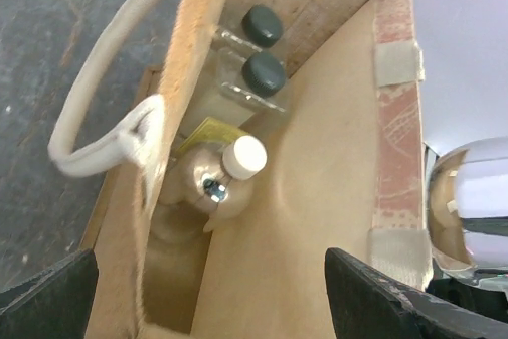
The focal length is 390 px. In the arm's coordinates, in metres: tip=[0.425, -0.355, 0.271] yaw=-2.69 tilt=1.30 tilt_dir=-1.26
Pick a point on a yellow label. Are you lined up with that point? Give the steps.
Yellow label: pixel (211, 131)
Going straight down, the gripper lands at: (87, 320)
Error right in the picture ≈ 0.076 m
Error up in the picture ≈ 0.161 m
Picture right, in the arm's axes = (cos(yaw), sin(yaw)) = (cos(-2.69), sin(-2.69)) = (-0.900, -0.436)
Picture up, in the arm's axes = (-sin(yaw), cos(yaw)) = (0.436, -0.900)
Move = error right × picture right + error up × picture up = 0.076 × (-0.900, -0.436) + 0.161 × (0.436, -0.900) = (0.002, -0.178) m
Target = tip + move = (0.425, -0.355) + (0.002, -0.178) = (0.427, -0.533) m
Length of the move = √(0.002² + (-0.178)²) = 0.178 m
Lined up (within 0.02 m)? 0.178 ≥ 0.02, so no
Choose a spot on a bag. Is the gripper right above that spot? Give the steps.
Bag: pixel (226, 315)
Going straight down, the gripper lands at: (87, 320)
Error right in the picture ≈ 0.109 m
Error up in the picture ≈ 0.003 m
Picture right, in the arm's axes = (cos(yaw), sin(yaw)) = (cos(-2.69), sin(-2.69)) = (-0.900, -0.436)
Picture up, in the arm's axes = (-sin(yaw), cos(yaw)) = (0.436, -0.900)
Move = error right × picture right + error up × picture up = 0.109 × (-0.900, -0.436) + 0.003 × (0.436, -0.900) = (-0.097, -0.050) m
Target = tip + move = (0.425, -0.355) + (-0.097, -0.050) = (0.328, -0.405) m
Length of the move = √((-0.097)² + (-0.050)²) = 0.109 m
Lined up (within 0.02 m)? 0.109 ≥ 0.02, so no
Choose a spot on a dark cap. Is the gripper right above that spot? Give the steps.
Dark cap: pixel (261, 23)
Going straight down, the gripper lands at: (87, 320)
Error right in the picture ≈ 0.087 m
Error up in the picture ≈ 0.229 m
Picture right, in the arm's axes = (cos(yaw), sin(yaw)) = (cos(-2.69), sin(-2.69)) = (-0.900, -0.436)
Picture up, in the arm's axes = (-sin(yaw), cos(yaw)) = (0.436, -0.900)
Move = error right × picture right + error up × picture up = 0.087 × (-0.900, -0.436) + 0.229 × (0.436, -0.900) = (0.022, -0.244) m
Target = tip + move = (0.425, -0.355) + (0.022, -0.244) = (0.447, -0.599) m
Length of the move = √(0.022² + (-0.244)²) = 0.245 m
Lined up (within 0.02 m)? 0.245 ≥ 0.02, so no
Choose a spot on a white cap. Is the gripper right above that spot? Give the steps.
White cap: pixel (244, 156)
Going straight down, the gripper lands at: (87, 320)
Error right in the picture ≈ 0.075 m
Error up in the picture ≈ 0.107 m
Picture right, in the arm's axes = (cos(yaw), sin(yaw)) = (cos(-2.69), sin(-2.69)) = (-0.900, -0.436)
Picture up, in the arm's axes = (-sin(yaw), cos(yaw)) = (0.436, -0.900)
Move = error right × picture right + error up × picture up = 0.075 × (-0.900, -0.436) + 0.107 × (0.436, -0.900) = (-0.021, -0.129) m
Target = tip + move = (0.425, -0.355) + (-0.021, -0.129) = (0.404, -0.484) m
Length of the move = √((-0.021)² + (-0.129)²) = 0.131 m
Lined up (within 0.02 m)? 0.131 ≥ 0.02, so no
